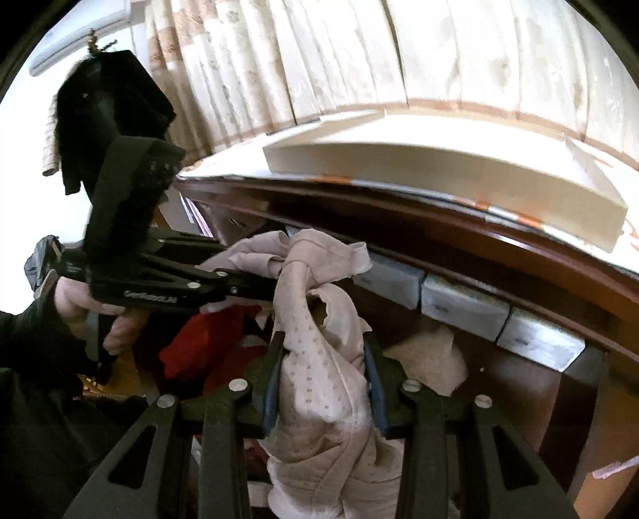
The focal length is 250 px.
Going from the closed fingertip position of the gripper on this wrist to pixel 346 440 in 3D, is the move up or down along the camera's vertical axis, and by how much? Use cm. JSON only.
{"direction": "down", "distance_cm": 3.4}

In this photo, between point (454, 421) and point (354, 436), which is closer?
point (454, 421)

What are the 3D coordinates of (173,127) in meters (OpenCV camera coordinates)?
(-0.987, -0.979, 1.188)

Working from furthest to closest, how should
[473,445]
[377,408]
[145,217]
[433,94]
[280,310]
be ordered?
[433,94] > [145,217] > [280,310] > [377,408] > [473,445]

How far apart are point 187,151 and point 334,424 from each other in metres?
1.787

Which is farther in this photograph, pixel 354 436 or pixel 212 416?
pixel 354 436

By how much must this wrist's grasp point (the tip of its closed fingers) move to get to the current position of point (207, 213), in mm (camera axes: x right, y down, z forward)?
(-326, -211, 495)

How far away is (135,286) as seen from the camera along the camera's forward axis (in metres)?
0.127

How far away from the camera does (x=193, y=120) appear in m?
1.177

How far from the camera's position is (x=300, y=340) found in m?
0.096

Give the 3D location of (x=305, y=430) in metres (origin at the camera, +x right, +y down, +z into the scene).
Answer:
(-0.007, 0.065, 0.088)

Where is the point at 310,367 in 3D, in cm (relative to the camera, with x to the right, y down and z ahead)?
(-0.5, 3.6, 9.1)

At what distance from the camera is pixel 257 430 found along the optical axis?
64 mm

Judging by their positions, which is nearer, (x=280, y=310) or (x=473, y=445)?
(x=473, y=445)

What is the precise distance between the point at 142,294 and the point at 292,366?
115mm

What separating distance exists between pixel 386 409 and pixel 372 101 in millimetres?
801

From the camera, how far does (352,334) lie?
10.7 cm

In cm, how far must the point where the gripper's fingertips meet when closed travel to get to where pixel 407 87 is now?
71.0

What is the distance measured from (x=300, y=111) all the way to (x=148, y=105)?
777mm

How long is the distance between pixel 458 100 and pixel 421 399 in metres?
0.694

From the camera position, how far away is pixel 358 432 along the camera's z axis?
0.086 meters

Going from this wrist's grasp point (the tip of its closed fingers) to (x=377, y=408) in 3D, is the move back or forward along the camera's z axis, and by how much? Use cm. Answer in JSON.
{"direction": "back", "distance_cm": 5.5}

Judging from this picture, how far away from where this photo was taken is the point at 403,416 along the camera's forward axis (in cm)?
6.6

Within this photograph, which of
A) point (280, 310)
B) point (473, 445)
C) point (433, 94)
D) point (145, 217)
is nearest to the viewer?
point (473, 445)

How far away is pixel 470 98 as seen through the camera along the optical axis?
0.411m

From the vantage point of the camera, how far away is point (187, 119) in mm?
1188

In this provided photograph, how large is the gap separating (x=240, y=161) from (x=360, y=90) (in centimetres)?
48.8
